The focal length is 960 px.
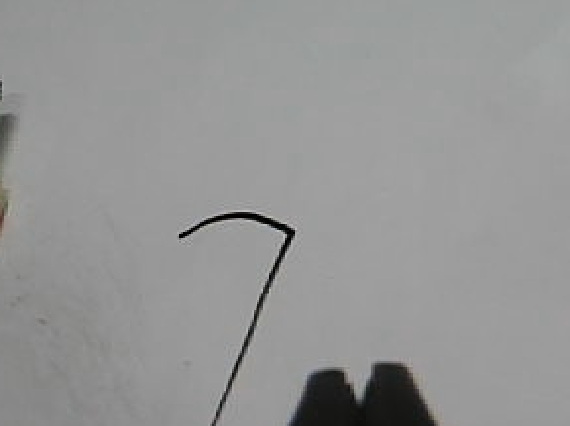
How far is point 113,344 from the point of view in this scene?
412 millimetres

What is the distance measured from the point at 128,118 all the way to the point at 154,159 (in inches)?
1.12

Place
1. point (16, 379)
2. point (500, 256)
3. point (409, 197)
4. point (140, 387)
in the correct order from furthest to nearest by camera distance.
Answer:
point (16, 379) → point (140, 387) → point (409, 197) → point (500, 256)

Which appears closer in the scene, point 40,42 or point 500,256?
point 500,256

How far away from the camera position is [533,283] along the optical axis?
1.107 feet

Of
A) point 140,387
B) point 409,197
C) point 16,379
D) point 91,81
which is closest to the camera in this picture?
point 409,197

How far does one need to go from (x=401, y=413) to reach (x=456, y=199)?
0.268 metres

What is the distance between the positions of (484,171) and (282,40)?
0.118 meters

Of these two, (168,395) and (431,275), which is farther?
(168,395)

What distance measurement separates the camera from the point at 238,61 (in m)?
0.432

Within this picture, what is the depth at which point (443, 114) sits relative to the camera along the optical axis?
37.7cm

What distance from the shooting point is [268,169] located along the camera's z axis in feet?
1.330

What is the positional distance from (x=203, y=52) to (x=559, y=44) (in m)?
0.164

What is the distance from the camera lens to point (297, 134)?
40.5 cm

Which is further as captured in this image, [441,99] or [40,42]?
[40,42]

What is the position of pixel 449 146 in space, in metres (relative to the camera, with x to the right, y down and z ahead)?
(0.064, -0.026, 0.371)

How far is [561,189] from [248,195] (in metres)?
0.131

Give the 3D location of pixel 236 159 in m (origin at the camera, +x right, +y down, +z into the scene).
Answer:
(-0.021, -0.023, 0.414)

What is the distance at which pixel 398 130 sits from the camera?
0.384 metres

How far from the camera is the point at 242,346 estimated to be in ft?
1.258

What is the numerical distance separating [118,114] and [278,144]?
0.291 ft

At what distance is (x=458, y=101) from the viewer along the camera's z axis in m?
0.375

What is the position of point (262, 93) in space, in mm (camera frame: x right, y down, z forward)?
(-10, -52, 420)
